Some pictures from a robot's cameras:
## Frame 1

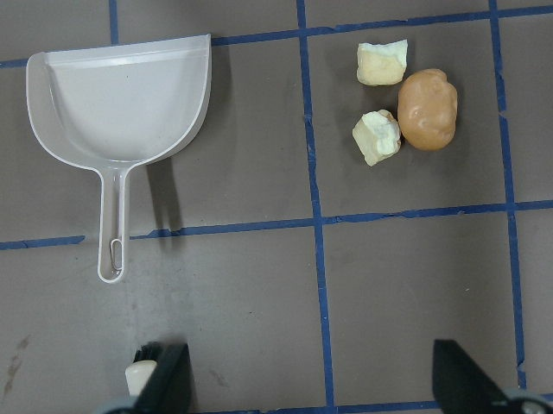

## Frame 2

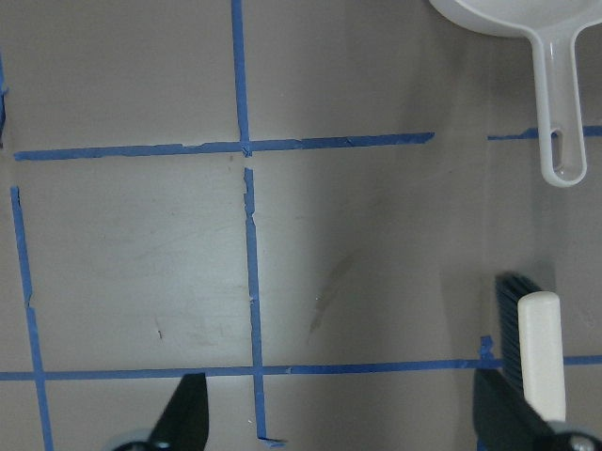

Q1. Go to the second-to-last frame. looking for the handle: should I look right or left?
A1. left

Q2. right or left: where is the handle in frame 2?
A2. right

